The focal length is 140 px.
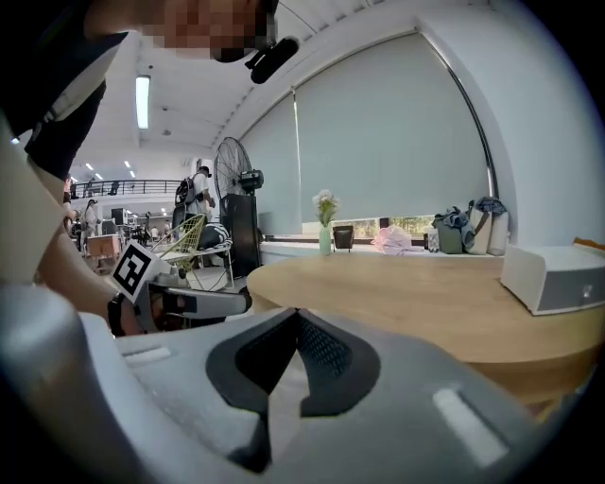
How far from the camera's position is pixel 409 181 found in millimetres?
874

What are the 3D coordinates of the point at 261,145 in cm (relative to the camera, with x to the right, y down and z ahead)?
(-60.5, -146.6, 193.0)

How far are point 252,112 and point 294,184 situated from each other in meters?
1.582

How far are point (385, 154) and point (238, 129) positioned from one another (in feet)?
8.273

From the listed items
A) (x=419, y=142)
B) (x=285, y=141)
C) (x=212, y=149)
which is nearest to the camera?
(x=419, y=142)

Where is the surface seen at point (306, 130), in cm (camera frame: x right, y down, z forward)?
(6.9, -123.6, 138.8)

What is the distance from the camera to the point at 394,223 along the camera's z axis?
1015 mm

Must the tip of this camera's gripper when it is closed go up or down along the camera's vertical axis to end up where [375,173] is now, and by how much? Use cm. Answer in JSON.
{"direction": "up", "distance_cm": 59.7}

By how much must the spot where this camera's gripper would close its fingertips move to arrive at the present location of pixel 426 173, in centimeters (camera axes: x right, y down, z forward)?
(92.2, -53.7, 67.5)

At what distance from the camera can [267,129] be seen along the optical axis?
5.949 ft

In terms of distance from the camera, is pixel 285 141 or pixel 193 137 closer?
pixel 285 141

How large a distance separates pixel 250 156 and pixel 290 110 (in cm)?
100.4

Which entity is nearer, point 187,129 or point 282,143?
point 282,143

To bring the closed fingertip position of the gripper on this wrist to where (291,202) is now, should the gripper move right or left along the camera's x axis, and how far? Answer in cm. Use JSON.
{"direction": "left", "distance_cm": 10.1}

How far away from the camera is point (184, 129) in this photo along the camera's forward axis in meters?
1.907

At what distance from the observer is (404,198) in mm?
923

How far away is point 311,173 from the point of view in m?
1.434

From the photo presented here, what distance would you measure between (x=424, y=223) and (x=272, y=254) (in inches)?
61.60

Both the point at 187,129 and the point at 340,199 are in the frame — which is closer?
the point at 340,199

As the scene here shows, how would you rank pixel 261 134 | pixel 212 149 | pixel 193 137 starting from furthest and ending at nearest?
1. pixel 212 149
2. pixel 193 137
3. pixel 261 134

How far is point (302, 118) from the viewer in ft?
4.566

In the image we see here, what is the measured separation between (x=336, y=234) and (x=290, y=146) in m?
1.254

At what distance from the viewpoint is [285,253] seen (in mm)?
1558

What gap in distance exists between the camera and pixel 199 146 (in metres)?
2.559

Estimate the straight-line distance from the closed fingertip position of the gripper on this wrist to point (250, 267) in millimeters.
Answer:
1759

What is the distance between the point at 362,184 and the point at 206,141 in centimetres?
343.3

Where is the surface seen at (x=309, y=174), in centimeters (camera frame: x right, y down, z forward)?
(9.6, -70.4, 144.9)
